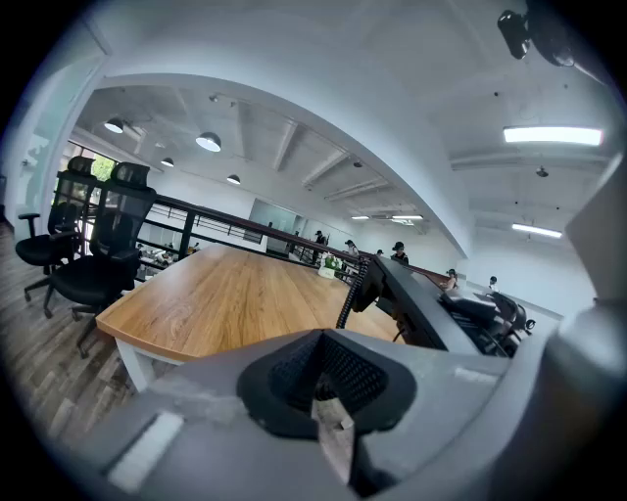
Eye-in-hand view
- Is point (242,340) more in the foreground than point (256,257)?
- yep
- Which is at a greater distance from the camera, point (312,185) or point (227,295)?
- Point (312,185) is farther.
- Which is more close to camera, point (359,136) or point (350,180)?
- It looks like point (359,136) is nearer.
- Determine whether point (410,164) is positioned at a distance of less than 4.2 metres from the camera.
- yep
